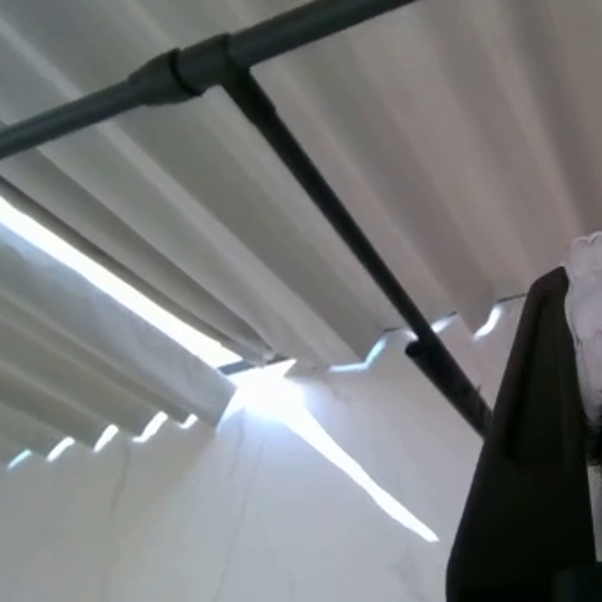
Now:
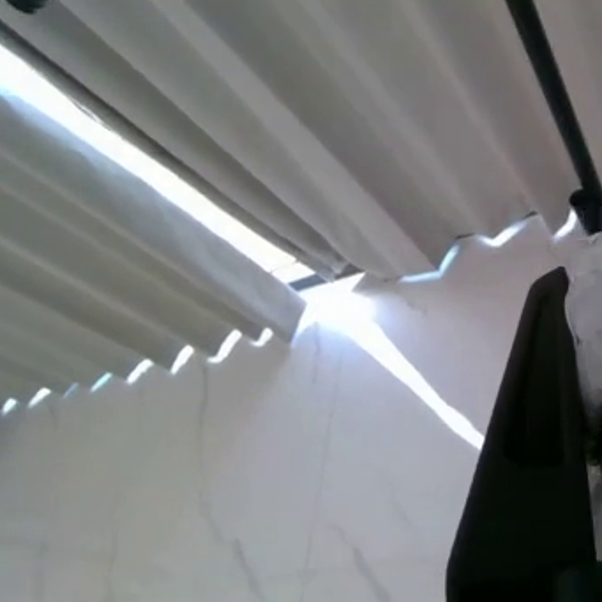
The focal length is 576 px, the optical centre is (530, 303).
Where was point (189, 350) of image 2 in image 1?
[114, 429]
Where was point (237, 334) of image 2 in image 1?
[163, 416]
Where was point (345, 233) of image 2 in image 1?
[273, 325]
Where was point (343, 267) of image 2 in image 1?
[273, 355]
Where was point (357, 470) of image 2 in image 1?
[261, 564]
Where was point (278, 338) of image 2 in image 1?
[203, 422]
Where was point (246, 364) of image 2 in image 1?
[170, 445]
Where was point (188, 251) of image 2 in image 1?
[115, 338]
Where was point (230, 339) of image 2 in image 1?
[156, 421]
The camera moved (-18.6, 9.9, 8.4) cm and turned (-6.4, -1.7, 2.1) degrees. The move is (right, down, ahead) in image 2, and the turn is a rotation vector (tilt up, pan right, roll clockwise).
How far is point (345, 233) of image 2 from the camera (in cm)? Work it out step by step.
In image 1: (273, 325)
Lens distortion: small
With the camera's turn undone = (273, 325) rotated by (6.4, 1.7, -2.1) degrees = (293, 270)
Parallax in x = 293 - 345 = -52 px
Pixels from centre = 293 - 530 = -237 px
Depth = (focal length · move right - pixels from centre · move ahead) / parallax = (576 · (-18.6) - (-237) · 8.4) / (-52) = (-10713.6 - (-1990.8)) / (-52) = -8722.8 / (-52) = 167.7 cm
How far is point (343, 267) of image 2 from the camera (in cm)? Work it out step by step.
In image 1: (273, 355)
Lens distortion: small
With the camera's turn undone = (273, 355) rotated by (6.4, 1.7, -2.1) degrees = (295, 299)
Parallax in x = 295 - 343 = -48 px
Pixels from centre = 295 - 530 = -235 px
Depth = (focal length · move right - pixels from centre · move ahead) / parallax = (576 · (-18.6) - (-235) · 8.4) / (-48) = (-10713.6 - (-1974)) / (-48) = -8739.6 / (-48) = 182.1 cm
